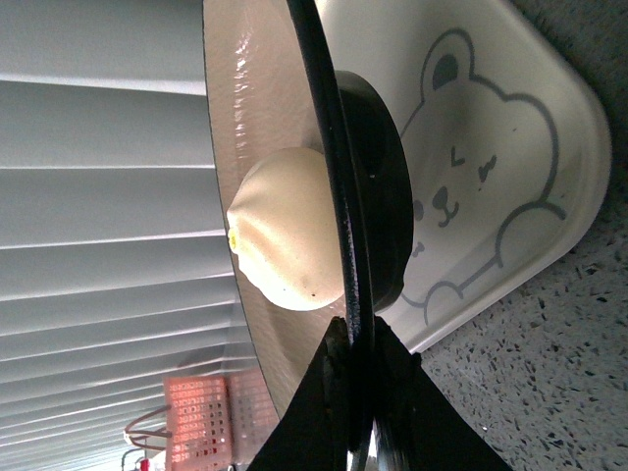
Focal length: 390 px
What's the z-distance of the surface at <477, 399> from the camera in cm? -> ~15.2 cm
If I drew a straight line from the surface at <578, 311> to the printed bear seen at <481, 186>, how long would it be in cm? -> ~5.1 cm
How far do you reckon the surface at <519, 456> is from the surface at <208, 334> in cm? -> ~95.1 cm
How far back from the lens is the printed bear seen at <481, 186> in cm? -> ~13.9 cm
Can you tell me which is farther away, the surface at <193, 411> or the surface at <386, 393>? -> The surface at <193, 411>
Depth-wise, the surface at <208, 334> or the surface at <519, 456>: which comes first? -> The surface at <519, 456>
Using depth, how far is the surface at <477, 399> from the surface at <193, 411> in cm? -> ~101.7 cm
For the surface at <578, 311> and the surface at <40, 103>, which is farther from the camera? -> The surface at <40, 103>
